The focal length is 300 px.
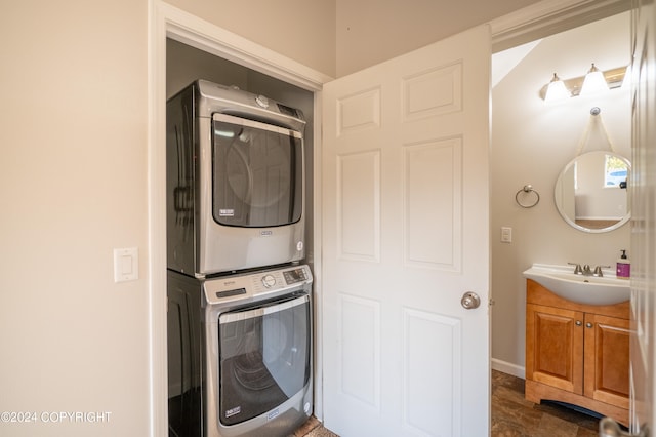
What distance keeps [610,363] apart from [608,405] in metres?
0.26

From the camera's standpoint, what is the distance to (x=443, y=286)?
1292 millimetres

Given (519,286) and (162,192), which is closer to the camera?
(162,192)

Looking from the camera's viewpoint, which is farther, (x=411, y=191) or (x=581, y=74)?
(x=581, y=74)

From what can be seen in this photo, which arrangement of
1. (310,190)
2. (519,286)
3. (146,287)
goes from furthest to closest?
(519,286) > (310,190) > (146,287)

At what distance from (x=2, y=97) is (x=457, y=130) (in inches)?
60.2

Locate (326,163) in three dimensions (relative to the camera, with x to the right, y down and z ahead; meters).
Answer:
(-0.01, -0.32, 1.76)

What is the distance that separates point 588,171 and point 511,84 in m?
0.89

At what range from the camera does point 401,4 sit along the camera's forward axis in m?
1.58

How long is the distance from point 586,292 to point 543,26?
155 centimetres

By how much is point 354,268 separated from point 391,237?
29 centimetres

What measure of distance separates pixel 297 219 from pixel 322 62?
98 centimetres

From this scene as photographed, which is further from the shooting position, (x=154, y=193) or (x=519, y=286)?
(x=519, y=286)

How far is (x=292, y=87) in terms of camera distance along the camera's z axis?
2.05 meters

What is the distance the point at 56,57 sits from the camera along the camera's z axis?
0.94 m

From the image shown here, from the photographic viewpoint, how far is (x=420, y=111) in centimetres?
136

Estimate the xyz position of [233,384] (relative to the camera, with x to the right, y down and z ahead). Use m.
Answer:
(-0.46, 0.80, 1.44)

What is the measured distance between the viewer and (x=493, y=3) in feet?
4.18

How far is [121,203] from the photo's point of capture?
3.50 ft

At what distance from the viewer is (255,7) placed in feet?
4.80

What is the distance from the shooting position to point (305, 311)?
5.85 ft

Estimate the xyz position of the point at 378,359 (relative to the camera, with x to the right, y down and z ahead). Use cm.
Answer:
(26, 72, 153)

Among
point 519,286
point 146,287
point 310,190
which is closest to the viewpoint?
point 146,287
